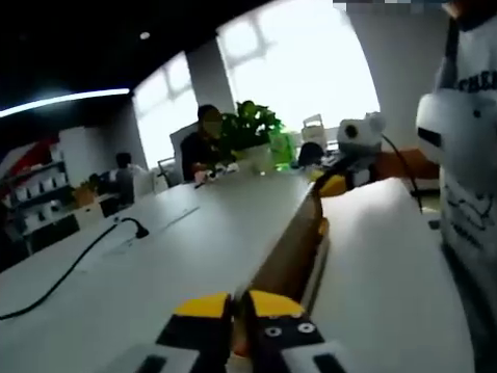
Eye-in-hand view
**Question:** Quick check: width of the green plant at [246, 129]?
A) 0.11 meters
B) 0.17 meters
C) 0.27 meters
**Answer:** C

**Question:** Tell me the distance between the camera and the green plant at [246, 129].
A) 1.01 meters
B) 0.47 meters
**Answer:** A

